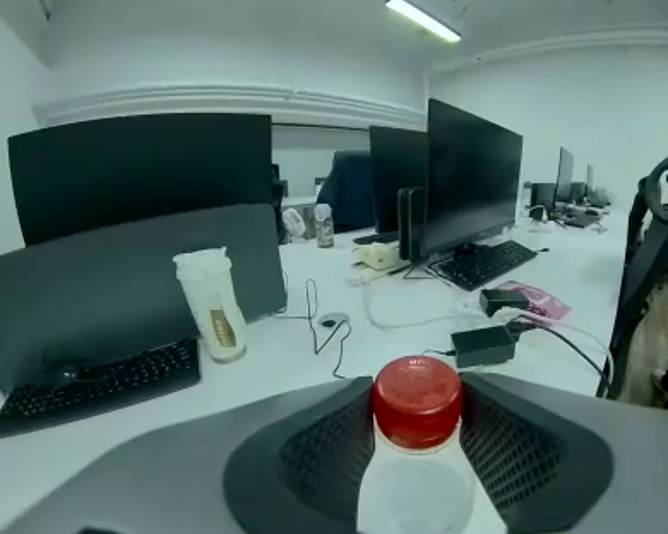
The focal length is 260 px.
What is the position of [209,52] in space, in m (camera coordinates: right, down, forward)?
(-1.488, -2.239, 2.314)

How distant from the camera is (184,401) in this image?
14.98 inches

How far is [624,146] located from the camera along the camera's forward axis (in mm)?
1562

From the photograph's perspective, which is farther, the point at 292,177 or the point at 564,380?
the point at 292,177

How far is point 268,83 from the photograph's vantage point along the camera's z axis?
2.676 meters

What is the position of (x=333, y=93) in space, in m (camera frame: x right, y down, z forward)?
(-0.118, -2.268, 3.064)

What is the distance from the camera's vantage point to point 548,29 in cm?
181.1

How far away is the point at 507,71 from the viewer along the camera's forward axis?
2.565 metres

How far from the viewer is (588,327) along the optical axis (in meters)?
0.363

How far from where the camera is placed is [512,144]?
2.362ft

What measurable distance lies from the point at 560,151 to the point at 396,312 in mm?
1298

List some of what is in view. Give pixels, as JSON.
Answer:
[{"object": "bottle", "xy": [417, 497]}]

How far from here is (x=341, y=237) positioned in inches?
51.21

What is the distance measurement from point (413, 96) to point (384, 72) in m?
0.696

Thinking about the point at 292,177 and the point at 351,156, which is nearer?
the point at 351,156

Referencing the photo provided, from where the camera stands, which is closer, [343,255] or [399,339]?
[399,339]

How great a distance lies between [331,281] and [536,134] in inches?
141.76

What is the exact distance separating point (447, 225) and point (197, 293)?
56.5 cm
